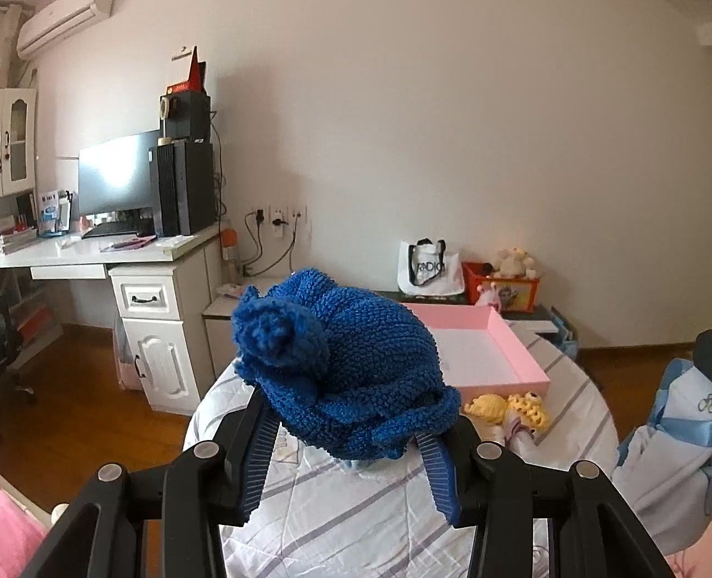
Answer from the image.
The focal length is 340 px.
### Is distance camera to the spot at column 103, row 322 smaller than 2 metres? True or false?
False.

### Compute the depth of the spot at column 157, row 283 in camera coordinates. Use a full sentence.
In camera coordinates, the spot at column 157, row 283 has a depth of 1.55 metres.

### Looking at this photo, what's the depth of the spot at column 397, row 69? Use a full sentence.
Seen from the camera, the spot at column 397, row 69 lies at a depth of 1.84 metres.

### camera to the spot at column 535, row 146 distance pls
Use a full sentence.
The range from the camera to the spot at column 535, row 146 is 1.99 metres.

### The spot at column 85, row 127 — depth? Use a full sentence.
By my estimate, the spot at column 85, row 127 is 1.83 metres from the camera.

